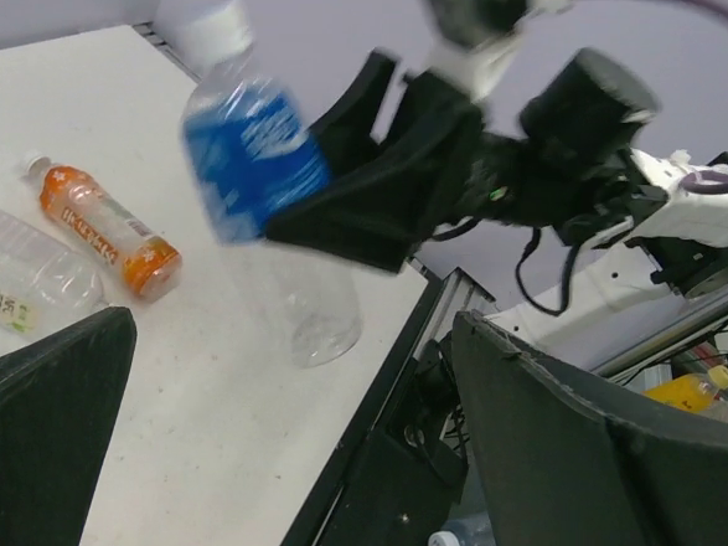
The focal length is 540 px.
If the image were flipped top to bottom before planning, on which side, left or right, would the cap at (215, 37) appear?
left

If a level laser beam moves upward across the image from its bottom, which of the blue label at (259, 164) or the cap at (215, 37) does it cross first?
the blue label

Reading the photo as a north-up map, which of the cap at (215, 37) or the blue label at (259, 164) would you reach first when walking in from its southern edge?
the blue label

